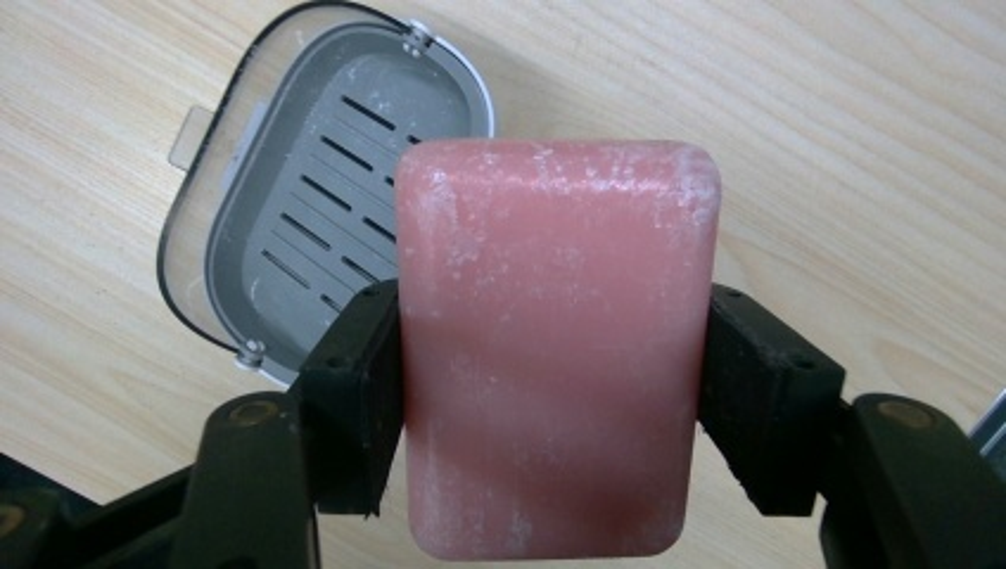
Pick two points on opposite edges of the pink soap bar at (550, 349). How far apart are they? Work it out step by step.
True size ≈ 4.9 cm
Opposite edges: (404, 349), (701, 349)
Size in the image = 701 - 404 = 297 px
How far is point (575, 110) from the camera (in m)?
0.208
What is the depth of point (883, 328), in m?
0.217
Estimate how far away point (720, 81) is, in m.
0.204
